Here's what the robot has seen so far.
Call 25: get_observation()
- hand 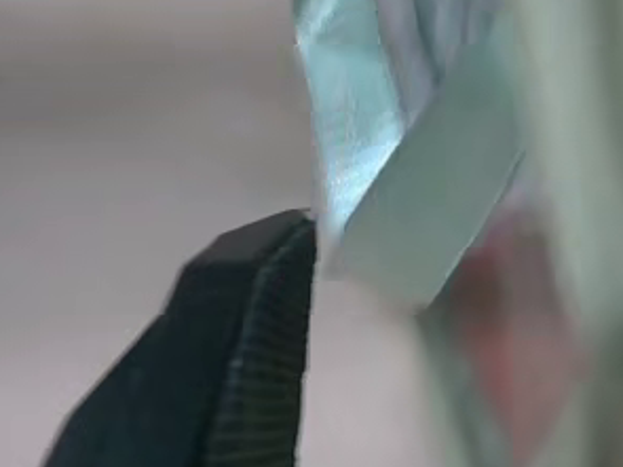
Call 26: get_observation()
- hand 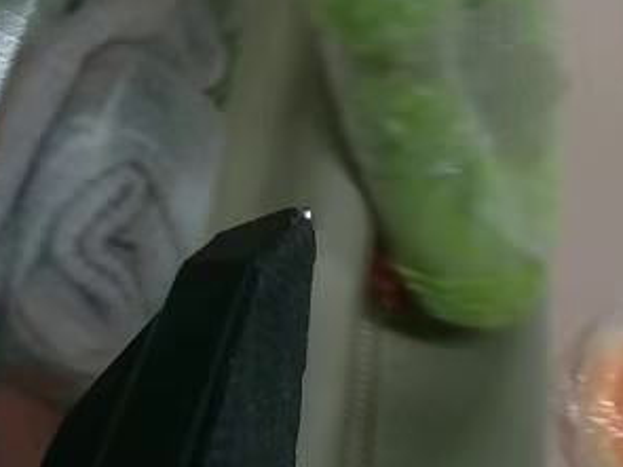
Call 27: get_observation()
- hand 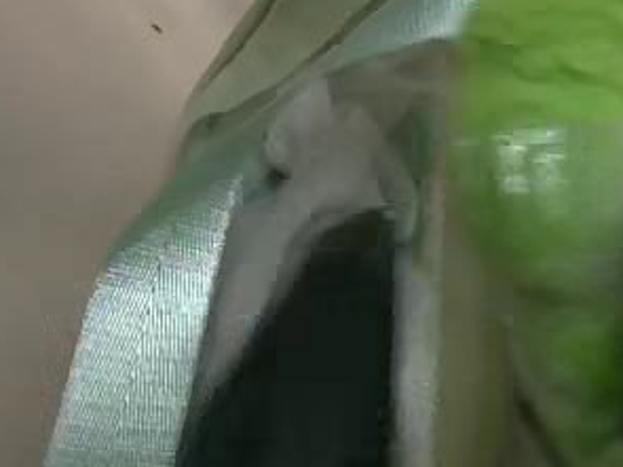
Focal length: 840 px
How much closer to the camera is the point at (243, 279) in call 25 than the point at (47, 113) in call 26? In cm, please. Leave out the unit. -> 8.7
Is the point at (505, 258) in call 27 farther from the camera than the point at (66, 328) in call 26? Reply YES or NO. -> NO
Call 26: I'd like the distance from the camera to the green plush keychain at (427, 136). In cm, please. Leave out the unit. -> 12.5
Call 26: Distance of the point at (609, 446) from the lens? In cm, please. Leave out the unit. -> 42.2
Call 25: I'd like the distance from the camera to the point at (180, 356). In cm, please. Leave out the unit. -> 7.1
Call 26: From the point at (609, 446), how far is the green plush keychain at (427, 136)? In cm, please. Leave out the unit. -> 35.0
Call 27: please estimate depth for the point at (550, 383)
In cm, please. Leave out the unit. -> 8.4
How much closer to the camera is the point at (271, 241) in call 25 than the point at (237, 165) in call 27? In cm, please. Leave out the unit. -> 5.9
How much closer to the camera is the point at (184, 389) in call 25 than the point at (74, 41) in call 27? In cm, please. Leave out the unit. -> 19.0
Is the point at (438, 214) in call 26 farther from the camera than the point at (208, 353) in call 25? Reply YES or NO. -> YES
